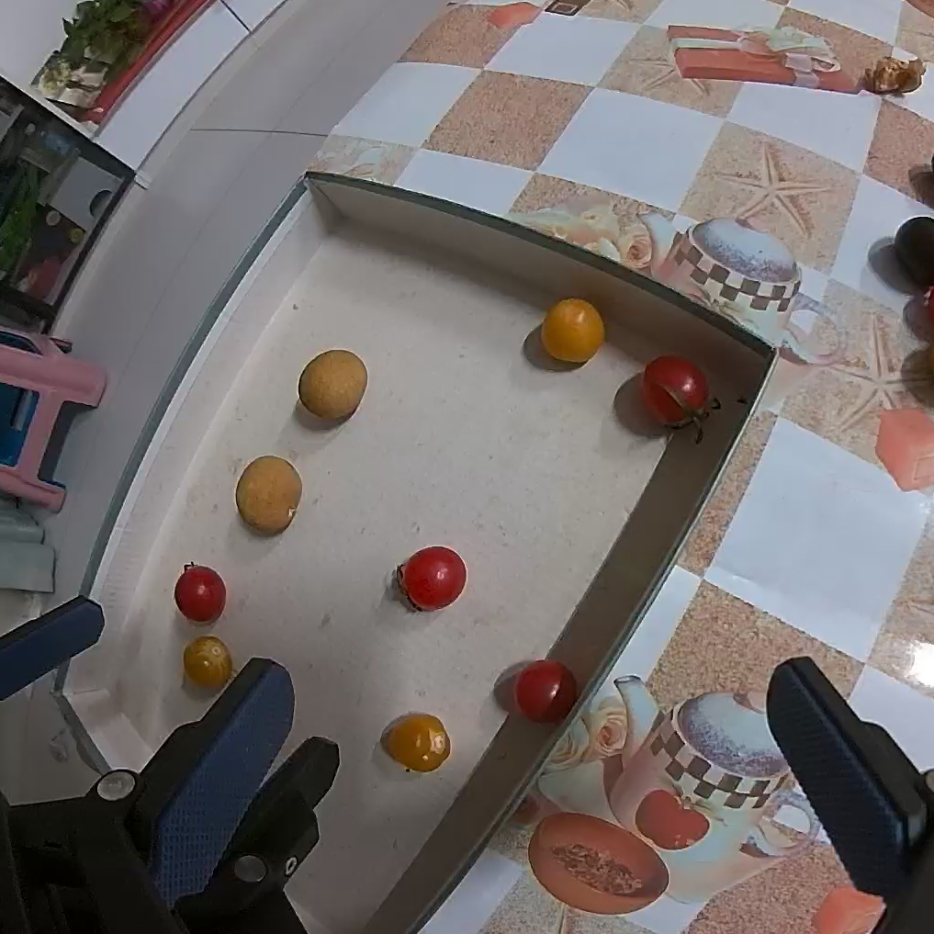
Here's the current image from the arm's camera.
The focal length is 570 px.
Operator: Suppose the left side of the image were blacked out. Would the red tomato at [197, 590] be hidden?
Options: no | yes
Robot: yes
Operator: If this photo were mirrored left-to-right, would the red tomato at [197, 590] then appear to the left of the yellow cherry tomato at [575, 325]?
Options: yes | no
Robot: no
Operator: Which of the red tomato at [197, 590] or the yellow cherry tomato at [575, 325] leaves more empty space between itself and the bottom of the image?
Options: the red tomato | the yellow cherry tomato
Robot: the yellow cherry tomato
